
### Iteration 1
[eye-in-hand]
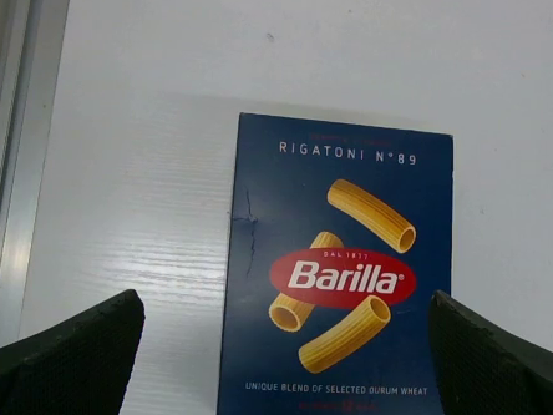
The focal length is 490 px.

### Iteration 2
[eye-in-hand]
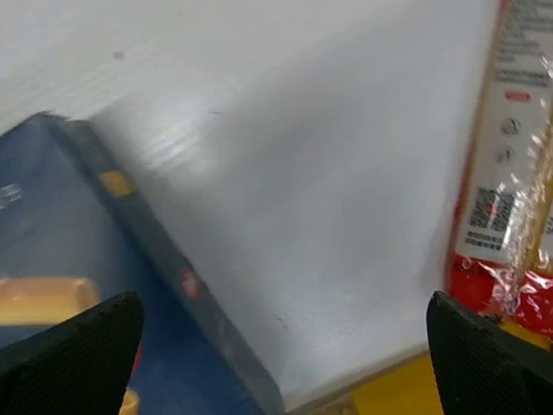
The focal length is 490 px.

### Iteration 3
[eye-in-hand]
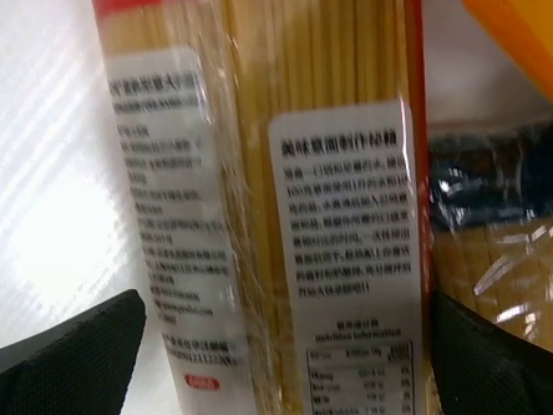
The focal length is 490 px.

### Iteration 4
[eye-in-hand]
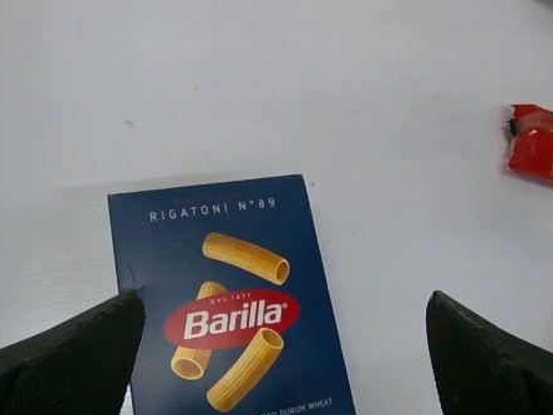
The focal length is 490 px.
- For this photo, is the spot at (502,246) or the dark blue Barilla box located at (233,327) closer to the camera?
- The dark blue Barilla box located at (233,327)
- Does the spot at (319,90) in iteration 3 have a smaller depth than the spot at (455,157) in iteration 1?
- Yes
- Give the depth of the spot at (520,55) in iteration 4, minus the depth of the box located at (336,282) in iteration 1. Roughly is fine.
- 11 inches
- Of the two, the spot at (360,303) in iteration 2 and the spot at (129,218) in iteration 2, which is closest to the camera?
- The spot at (129,218) in iteration 2
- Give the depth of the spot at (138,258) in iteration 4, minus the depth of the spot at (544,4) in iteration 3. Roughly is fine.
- 9 inches
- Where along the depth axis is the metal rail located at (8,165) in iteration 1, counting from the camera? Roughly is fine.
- Around 14 inches
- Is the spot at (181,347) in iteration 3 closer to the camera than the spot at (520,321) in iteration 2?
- Yes
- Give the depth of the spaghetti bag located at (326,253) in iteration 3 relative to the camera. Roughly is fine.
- Around 5 inches
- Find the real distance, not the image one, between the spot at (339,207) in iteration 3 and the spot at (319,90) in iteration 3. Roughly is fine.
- Around 1 inch
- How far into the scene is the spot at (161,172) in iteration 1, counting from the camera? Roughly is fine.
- Around 14 inches
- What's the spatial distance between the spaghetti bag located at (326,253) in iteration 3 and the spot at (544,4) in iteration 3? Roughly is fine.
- Around 3 inches
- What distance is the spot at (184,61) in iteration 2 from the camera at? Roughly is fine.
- Around 11 inches
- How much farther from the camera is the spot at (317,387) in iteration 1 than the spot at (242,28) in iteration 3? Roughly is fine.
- 6 inches
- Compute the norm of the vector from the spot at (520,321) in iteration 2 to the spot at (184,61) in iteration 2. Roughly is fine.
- Around 9 inches
